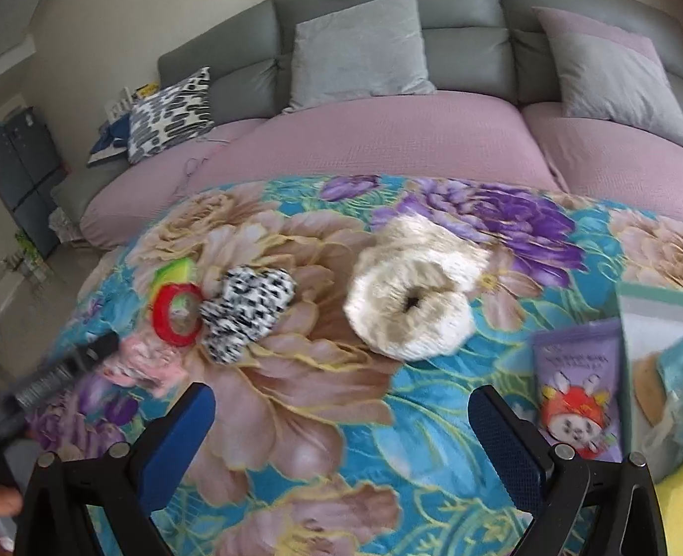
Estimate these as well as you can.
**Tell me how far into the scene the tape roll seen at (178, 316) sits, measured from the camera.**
Its depth is about 22.5 centimetres.

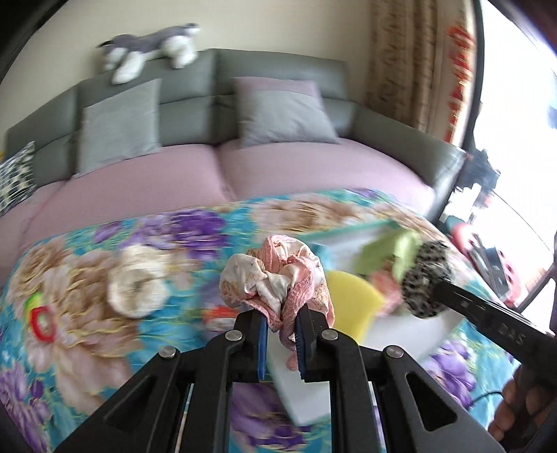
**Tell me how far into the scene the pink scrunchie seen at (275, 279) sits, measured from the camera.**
Its depth is about 10.4 centimetres.

